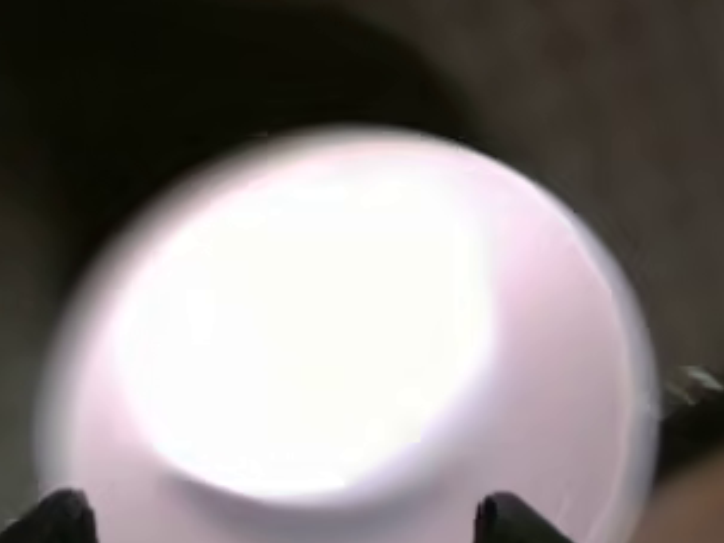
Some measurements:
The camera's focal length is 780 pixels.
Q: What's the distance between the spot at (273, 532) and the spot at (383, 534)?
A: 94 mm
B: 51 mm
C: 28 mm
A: C
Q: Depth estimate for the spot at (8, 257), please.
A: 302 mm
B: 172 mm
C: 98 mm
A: B
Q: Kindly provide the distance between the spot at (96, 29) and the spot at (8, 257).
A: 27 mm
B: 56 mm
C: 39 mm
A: B
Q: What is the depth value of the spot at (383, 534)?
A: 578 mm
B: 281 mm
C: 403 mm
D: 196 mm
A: D
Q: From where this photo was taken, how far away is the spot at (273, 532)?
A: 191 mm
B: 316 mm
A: A
